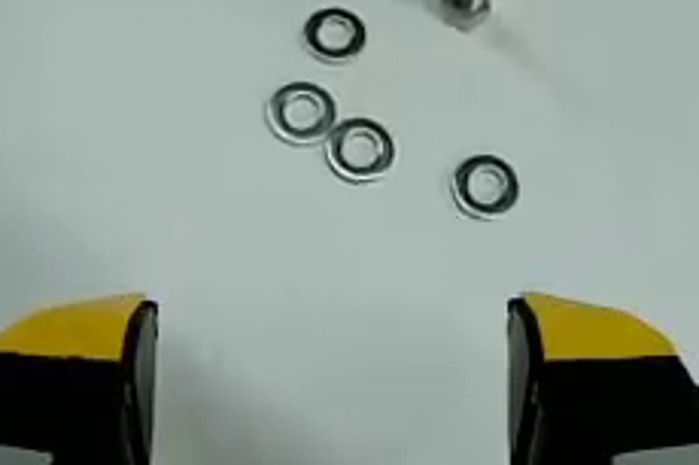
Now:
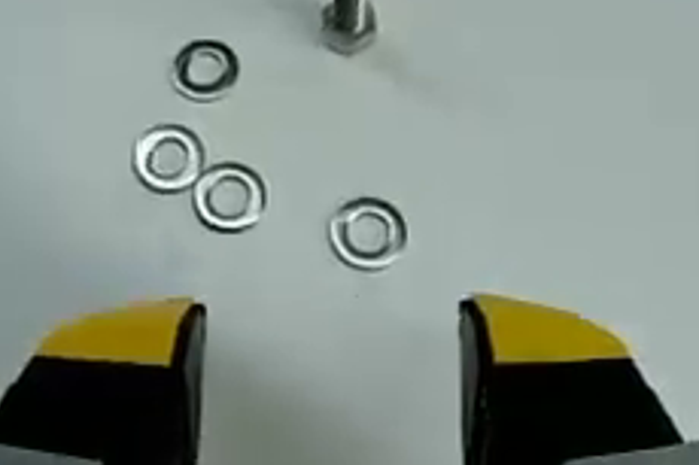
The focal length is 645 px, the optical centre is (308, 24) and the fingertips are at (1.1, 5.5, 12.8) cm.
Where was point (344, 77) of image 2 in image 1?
[463, 50]
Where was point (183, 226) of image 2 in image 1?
[315, 175]
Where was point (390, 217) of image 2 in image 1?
[505, 175]
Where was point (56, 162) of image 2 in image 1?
[188, 114]
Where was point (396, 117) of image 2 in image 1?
[510, 88]
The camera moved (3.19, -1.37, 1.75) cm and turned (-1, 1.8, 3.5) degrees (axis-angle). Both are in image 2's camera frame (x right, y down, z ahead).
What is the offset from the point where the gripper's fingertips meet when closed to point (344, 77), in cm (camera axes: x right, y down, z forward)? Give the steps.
Match in image 1: (463, 50)
Lens distortion: small
Without the rotation = (463, 50) rotated by (1, -1.8, -3.5) degrees = (443, 30)
Shift in x = 443 - 344 = 99 px
Pixels from centre = 443 - 308 = 135 px
Depth = (focal length * move right - pixels from centre * move ahead) / shift = (645 * 3.19 - 135 * 1.75) / 99 = (2057.55 - 236.25) / 99 = 1821.3 / 99 = 18.4 cm
Right of the camera = (x - centre x) * depth / focal length = (344 - 308) * 18.4 / 645 = 1.0 cm
Down from the camera = (y - centre y) * depth / focal length = (77 - 24) * 18.4 / 645 = 1.5 cm
Offset = (right, down, depth) - fingertips = (1.0, 1.5, 18.4) - (1.1, 5.5, 12.8) = (-0.1, -4.0, 5.6) cm
Between the fingers? no
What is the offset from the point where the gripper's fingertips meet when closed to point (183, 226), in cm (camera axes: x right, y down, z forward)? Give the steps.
Match in image 1: (315, 175)
Lens distortion: small
Without the rotation = (315, 175) rotated by (1, -1.8, -3.5) degrees = (304, 163)
Shift in x = 304 - 183 = 121 px
Pixels from centre = 304 - 308 = -4 px
Depth = (focal length * move right - pixels from centre * move ahead) / shift = (645 * 3.19 - (-4) * 1.75) / 121 = (2057.55 - (-7)) / 121 = 2064.55 / 121 = 17.1 cm
Right of the camera ~ -3.5 cm
Down from the camera ~ 5.6 cm
Offset = (right, down, depth) - fingertips = (-3.5, 5.6, 17.1) - (1.1, 5.5, 12.8) = (-4.6, 0.1, 4.3) cm
Between the fingers? no
